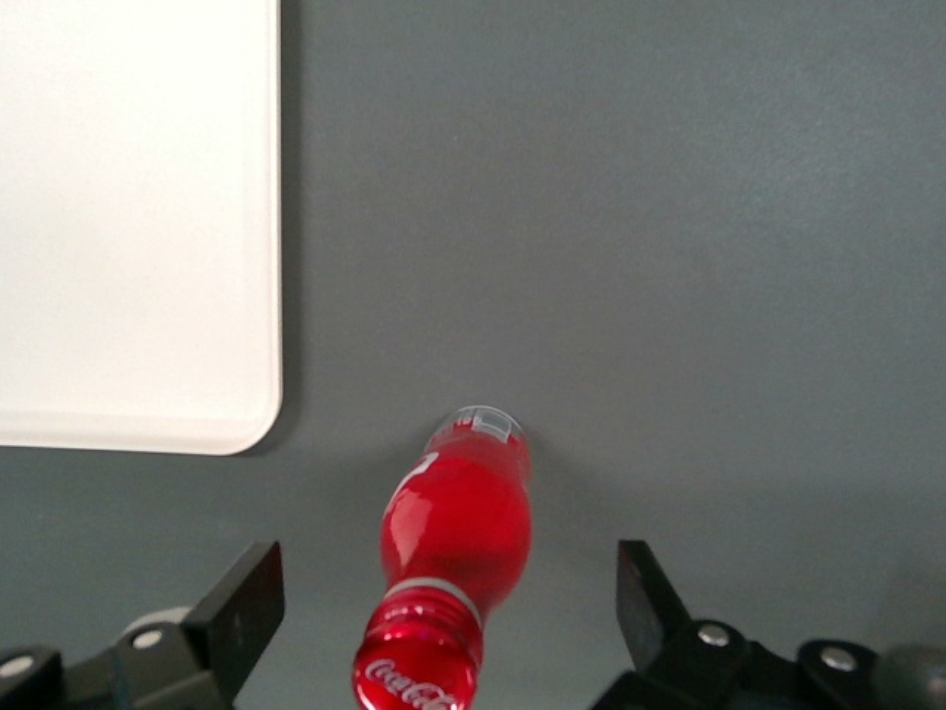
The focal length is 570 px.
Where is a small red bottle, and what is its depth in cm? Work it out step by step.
Location: (447, 559)
Endpoints: (380, 549), (520, 577)
Span in pixels = sqrt((520 - 380)^2 + (577 - 549)^2) = 143 px
Actual span ≈ 4.5 cm
Distance from the camera = focal length * actual span / span in pixels = 570 * 4.5 / 143 = 17.9 cm
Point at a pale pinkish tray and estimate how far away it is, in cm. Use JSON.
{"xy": [179, 222], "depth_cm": 29.6}
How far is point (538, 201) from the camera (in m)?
0.29
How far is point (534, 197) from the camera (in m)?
0.29
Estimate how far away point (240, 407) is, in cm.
30.6
